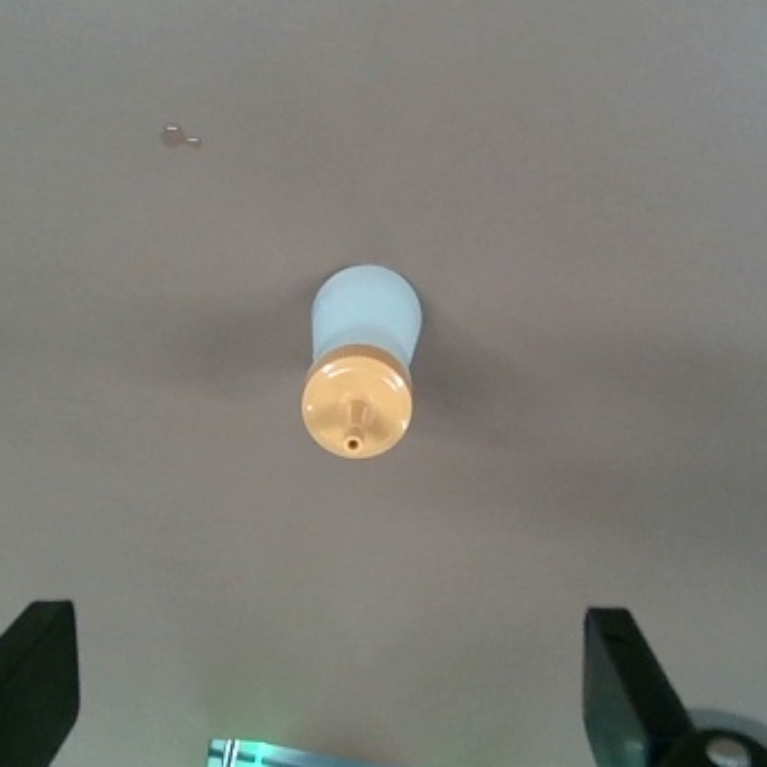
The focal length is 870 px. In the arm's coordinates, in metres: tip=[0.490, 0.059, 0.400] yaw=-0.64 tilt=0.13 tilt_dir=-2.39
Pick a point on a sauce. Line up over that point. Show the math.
Sauce: pixel (356, 365)
Spot straight below the gripper: (386, 249)
Gap right in the image: about -0.011 m
Gap up in the image: about -0.027 m
Image right, in the arm's axes = (cos(yaw), sin(yaw)) = (cos(-0.64), sin(-0.64)) = (0.802, -0.597)
Image up, in the arm's axes = (-sin(yaw), cos(yaw)) = (0.597, 0.802)
Move = gap right * image right + gap up * image up = -0.011 * (0.802, -0.597) + (-0.027) * (0.597, 0.802) = (-0.025, -0.015) m
New position = tip + move = (0.490, 0.059) + (-0.025, -0.015) = (0.465, 0.044) m
Distance to move = sqrt((-0.025)^2 + (-0.015)^2) = 0.029 m
Lined up before the move (within 0.02 m)? 0.029 >= 0.02, so no
